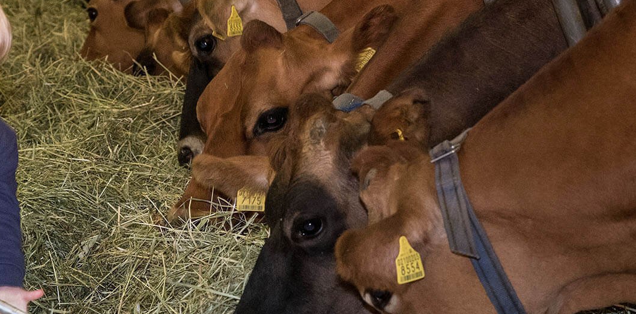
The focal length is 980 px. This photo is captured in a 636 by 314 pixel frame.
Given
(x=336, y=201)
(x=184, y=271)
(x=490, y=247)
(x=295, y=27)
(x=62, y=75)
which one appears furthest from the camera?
(x=62, y=75)

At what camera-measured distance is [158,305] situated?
3555 mm

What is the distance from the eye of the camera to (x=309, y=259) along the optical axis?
3147 mm

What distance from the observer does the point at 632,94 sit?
2.61 m

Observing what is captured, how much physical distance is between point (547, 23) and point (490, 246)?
122 cm

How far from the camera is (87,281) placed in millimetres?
3985

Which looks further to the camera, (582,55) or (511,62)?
(511,62)

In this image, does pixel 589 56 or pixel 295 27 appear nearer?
pixel 589 56

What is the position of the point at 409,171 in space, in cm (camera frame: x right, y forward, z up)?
(25, 273, -4)

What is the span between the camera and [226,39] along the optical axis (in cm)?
514

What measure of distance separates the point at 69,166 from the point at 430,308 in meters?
2.72

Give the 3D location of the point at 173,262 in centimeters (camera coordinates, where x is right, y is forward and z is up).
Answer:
(-56, 381, -42)

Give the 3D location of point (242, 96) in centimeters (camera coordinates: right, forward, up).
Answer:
(-33, 427, 26)

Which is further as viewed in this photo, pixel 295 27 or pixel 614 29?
pixel 295 27

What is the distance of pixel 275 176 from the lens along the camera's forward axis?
3318 millimetres

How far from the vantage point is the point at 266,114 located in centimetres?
420

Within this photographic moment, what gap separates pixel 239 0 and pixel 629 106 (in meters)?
2.96

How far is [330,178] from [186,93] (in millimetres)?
2300

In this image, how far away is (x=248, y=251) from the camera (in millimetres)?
3777

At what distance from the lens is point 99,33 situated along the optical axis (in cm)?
704

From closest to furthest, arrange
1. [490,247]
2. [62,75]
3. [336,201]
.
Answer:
[490,247]
[336,201]
[62,75]

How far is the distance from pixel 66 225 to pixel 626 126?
8.66 ft

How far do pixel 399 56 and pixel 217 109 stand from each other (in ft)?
3.25
